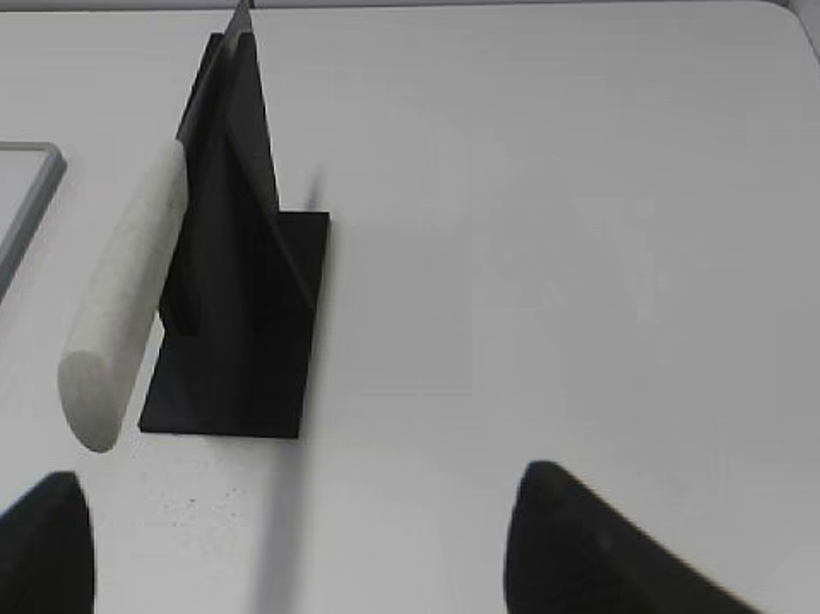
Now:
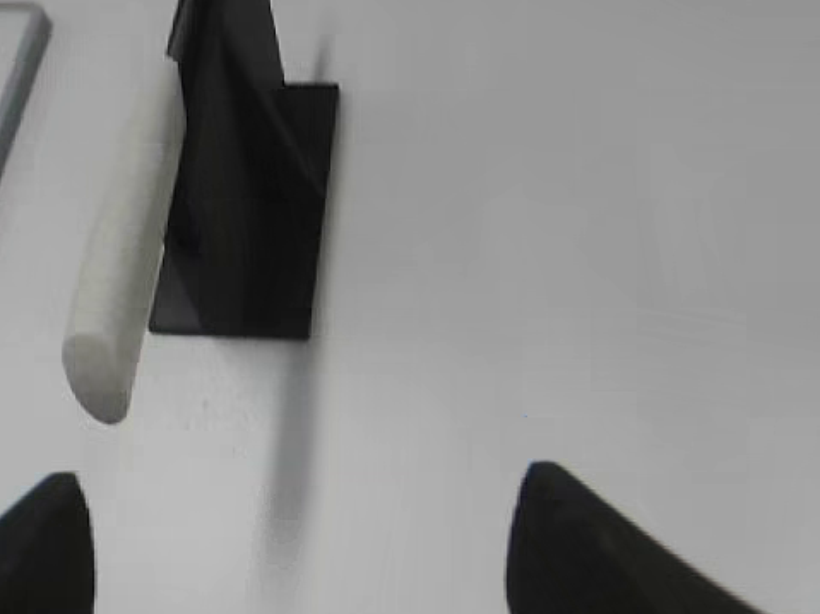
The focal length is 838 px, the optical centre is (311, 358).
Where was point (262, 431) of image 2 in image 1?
[251, 526]
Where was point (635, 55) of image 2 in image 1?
[608, 194]
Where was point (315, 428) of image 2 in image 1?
[306, 522]
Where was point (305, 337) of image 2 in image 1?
[295, 437]
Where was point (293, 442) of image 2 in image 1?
[283, 536]
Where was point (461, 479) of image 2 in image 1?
[458, 575]
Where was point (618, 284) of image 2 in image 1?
[607, 388]
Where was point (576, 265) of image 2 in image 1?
[564, 370]
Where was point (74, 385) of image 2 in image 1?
[68, 409]
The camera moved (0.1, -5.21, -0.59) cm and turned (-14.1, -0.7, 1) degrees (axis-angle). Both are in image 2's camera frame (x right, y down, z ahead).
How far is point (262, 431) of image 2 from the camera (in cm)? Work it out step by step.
Same point in image 1: (251, 526)
Lens distortion: small
Without the rotation = (251, 526) rotated by (14.1, 0.7, -1) degrees = (263, 318)
Shift in y = 318 - 431 = -113 px
Pixels from centre = 318 - 358 = -40 px
Depth = (focal length · move down - pixels from centre · move ahead) / shift = (838 · (-5.21) - (-40) · (-0.59)) / (-113) = (-4365.98 - 23.6) / (-113) = -4389.58 / (-113) = 38.8 cm
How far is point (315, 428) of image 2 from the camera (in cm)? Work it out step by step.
Same point in image 1: (306, 522)
Lens distortion: small
Without the rotation = (306, 522) rotated by (14.1, 0.7, -1) degrees = (317, 314)
Shift in y = 314 - 428 = -114 px
Pixels from centre = 314 - 358 = -44 px
Depth = (focal length · move down - pixels from centre · move ahead) / shift = (838 · (-5.21) - (-44) · (-0.59)) / (-114) = (-4365.98 - 25.96) / (-114) = -4391.94 / (-114) = 38.5 cm
